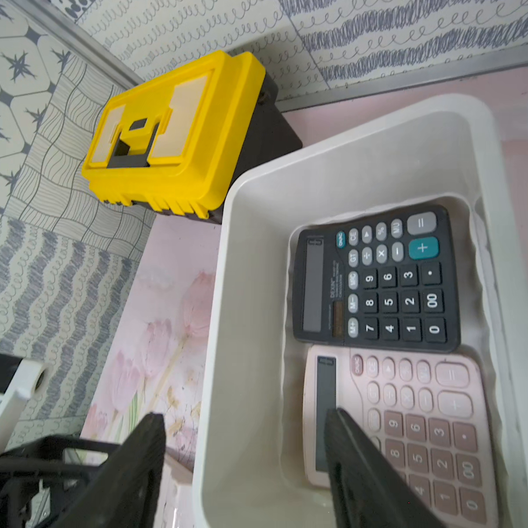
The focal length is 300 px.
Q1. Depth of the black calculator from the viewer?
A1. 28.1 cm.

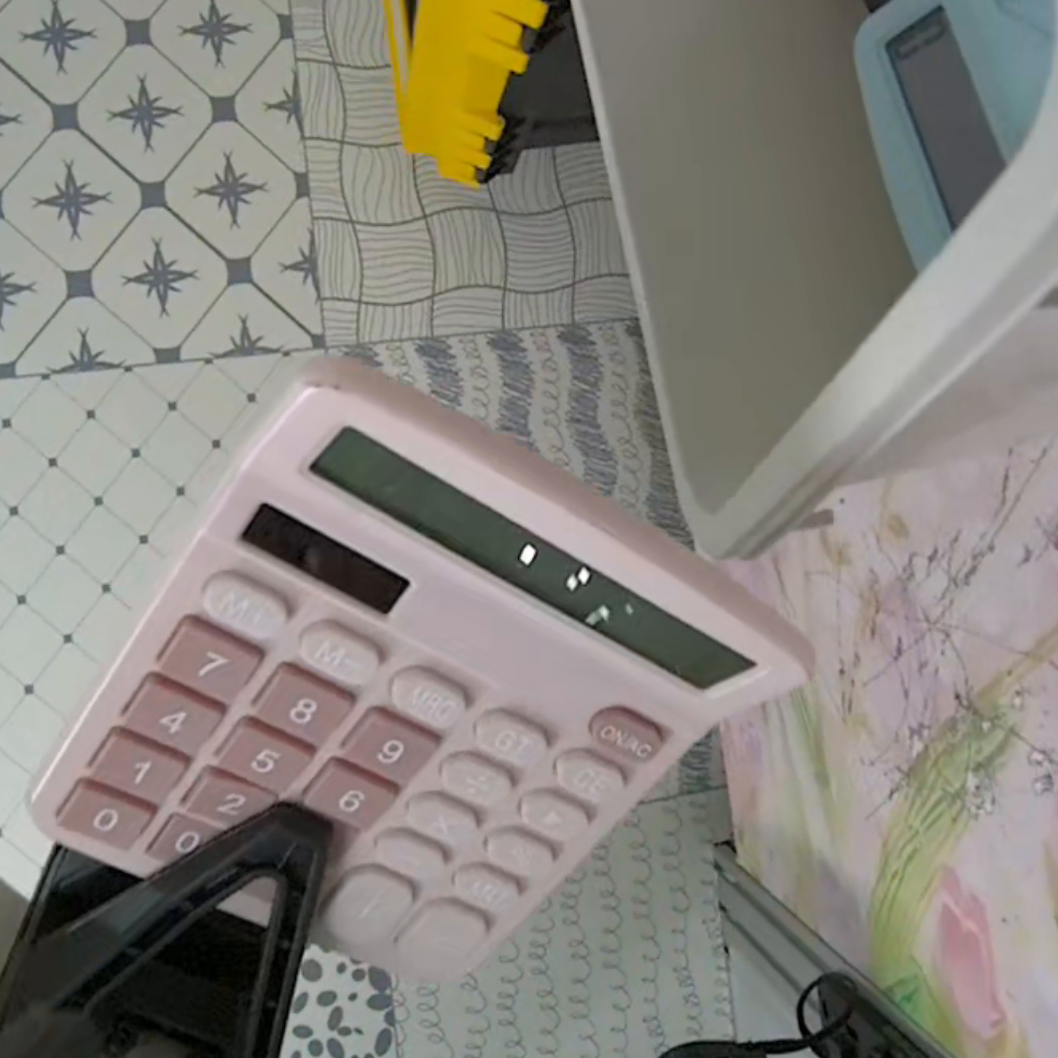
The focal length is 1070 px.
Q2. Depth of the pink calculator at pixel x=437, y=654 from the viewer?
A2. 22.1 cm.

